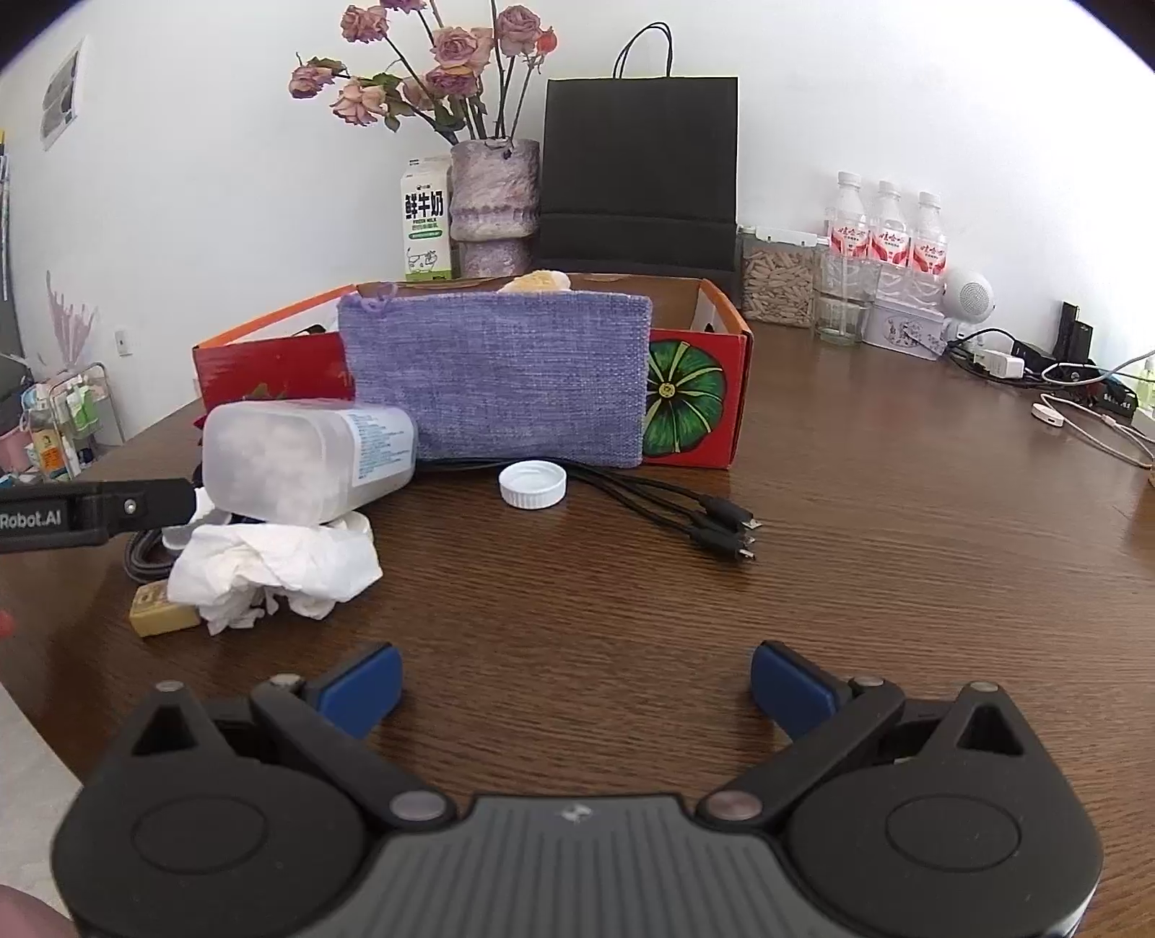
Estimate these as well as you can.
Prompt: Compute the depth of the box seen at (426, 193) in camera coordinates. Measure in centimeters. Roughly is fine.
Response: Close to 65 centimeters.

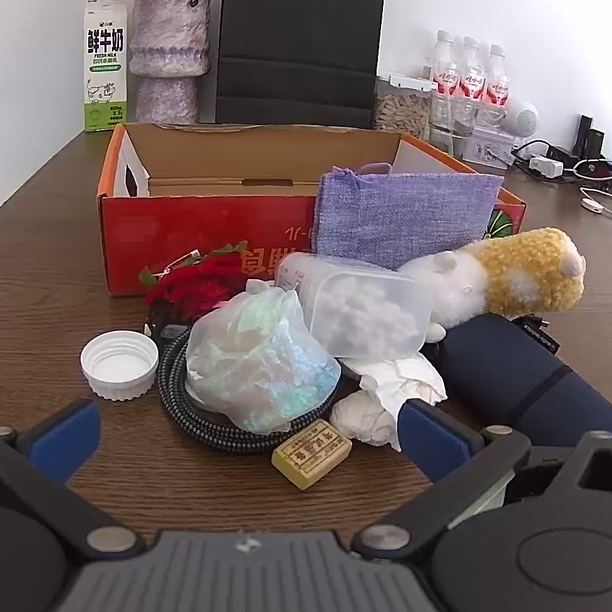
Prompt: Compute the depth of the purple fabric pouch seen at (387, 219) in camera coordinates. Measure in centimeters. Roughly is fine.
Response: Close to 29 centimeters.

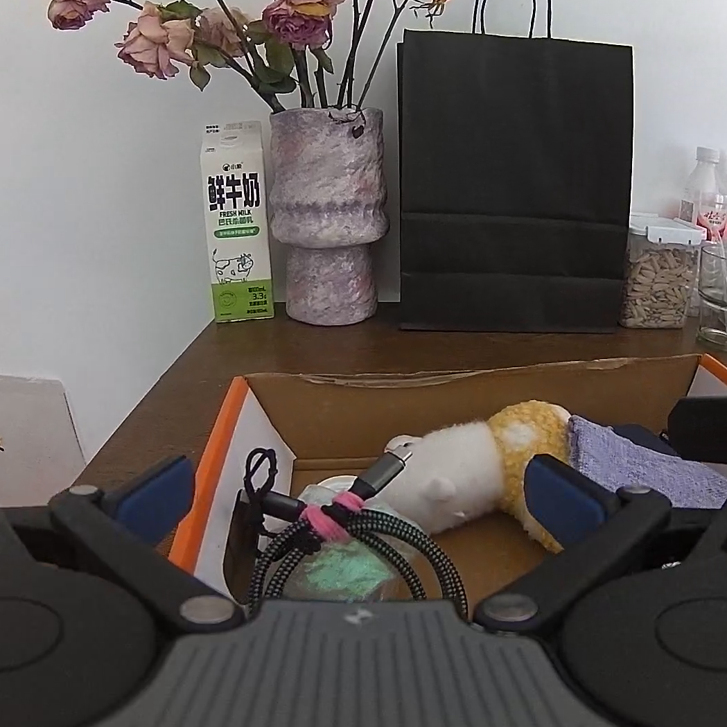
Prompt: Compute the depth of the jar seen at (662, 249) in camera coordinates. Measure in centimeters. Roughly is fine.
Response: Close to 52 centimeters.

